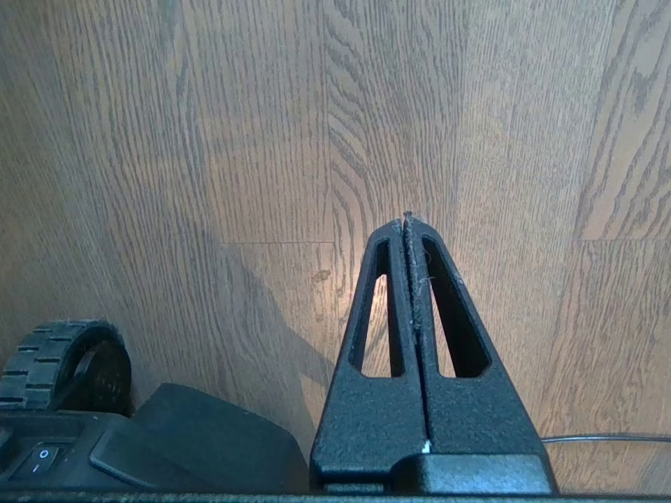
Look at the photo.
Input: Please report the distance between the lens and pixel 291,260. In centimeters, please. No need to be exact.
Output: 49 cm
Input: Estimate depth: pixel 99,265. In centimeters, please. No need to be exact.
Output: 51 cm
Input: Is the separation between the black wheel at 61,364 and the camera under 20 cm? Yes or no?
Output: no
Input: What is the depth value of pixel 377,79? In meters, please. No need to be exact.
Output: 0.41 m
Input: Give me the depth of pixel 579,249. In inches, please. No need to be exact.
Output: 18 in
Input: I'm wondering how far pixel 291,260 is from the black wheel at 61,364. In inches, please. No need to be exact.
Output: 9 in
